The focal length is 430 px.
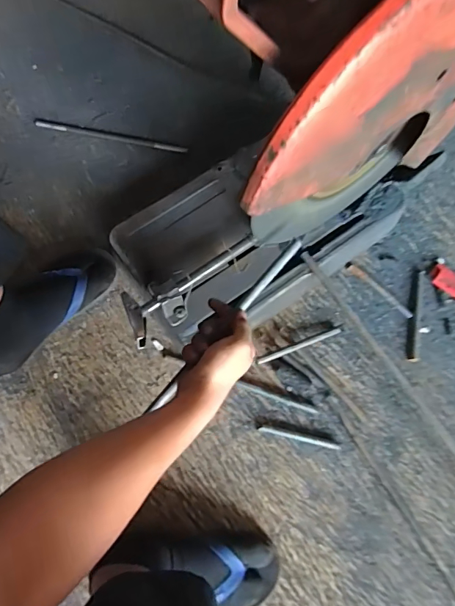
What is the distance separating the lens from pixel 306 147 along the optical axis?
1.150 feet

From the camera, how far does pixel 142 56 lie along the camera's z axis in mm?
889

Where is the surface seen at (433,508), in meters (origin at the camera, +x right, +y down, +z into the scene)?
(0.298, 0.300, 0.639)

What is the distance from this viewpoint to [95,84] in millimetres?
865

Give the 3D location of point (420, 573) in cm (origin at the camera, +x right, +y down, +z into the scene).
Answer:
(26.6, 37.5, 60.7)

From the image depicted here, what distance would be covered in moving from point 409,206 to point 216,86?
0.426m

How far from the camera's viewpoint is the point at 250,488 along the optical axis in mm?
637

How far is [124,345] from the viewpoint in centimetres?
70.4

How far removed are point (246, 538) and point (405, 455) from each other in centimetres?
26.9

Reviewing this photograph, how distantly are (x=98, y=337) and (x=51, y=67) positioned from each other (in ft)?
1.940

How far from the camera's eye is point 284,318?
733mm

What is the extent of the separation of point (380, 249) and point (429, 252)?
86 millimetres

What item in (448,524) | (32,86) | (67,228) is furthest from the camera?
(32,86)

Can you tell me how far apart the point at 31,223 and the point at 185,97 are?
382mm

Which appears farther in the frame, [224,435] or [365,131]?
[224,435]

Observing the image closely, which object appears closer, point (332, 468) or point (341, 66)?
point (341, 66)

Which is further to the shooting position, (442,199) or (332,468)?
(442,199)

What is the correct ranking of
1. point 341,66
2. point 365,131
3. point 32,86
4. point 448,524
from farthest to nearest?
point 32,86, point 448,524, point 365,131, point 341,66

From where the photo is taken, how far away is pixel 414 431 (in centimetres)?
67.5

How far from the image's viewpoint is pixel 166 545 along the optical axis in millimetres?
549

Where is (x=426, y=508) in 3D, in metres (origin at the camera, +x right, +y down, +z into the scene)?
(0.288, 0.300, 0.638)

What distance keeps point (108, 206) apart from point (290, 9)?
462 mm

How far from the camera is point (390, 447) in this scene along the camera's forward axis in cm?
66.5
